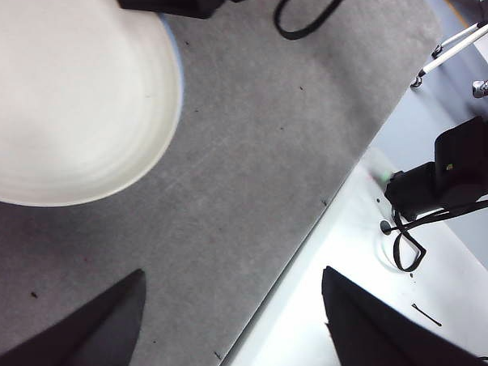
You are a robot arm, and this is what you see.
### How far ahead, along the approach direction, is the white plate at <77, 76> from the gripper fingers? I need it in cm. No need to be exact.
Estimated 16 centimeters.

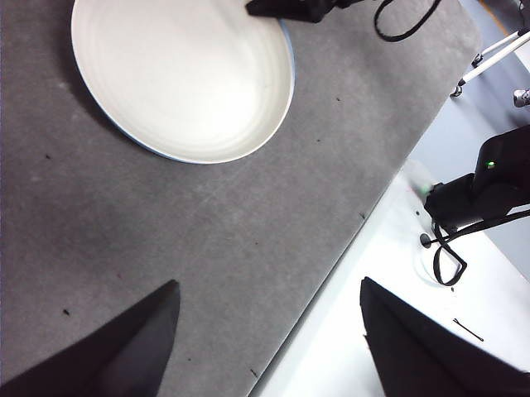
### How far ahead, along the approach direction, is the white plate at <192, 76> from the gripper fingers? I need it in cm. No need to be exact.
Estimated 30 centimeters.

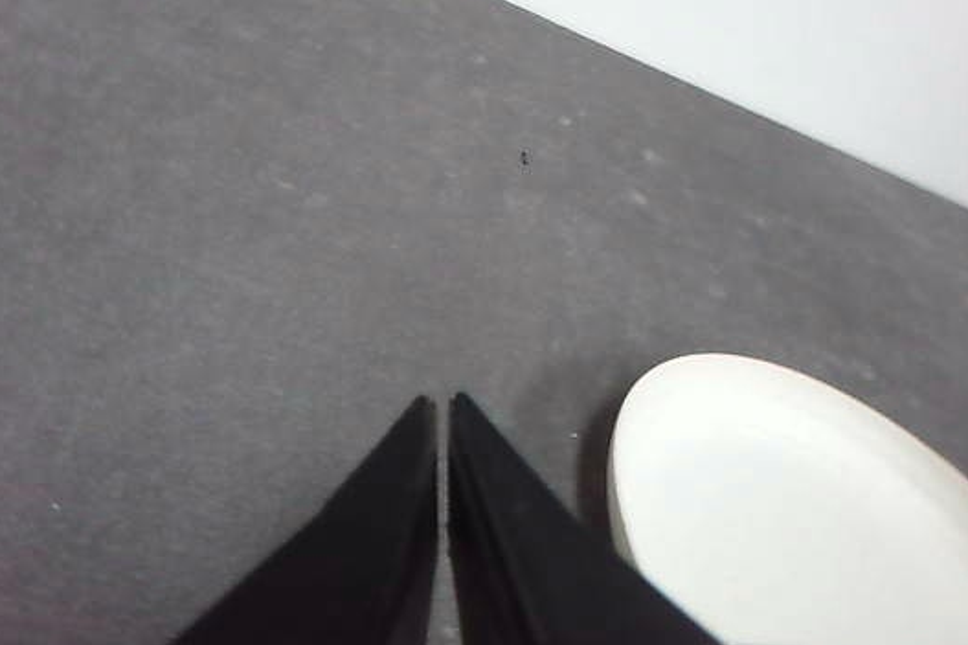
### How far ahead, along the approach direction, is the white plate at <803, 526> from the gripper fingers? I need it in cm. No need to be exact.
Estimated 16 centimeters.

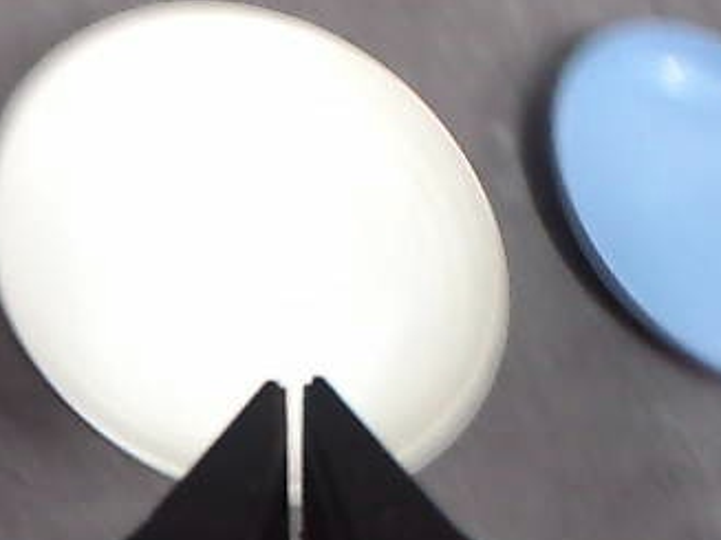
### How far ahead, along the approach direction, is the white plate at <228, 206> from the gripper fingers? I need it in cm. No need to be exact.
Estimated 26 centimeters.

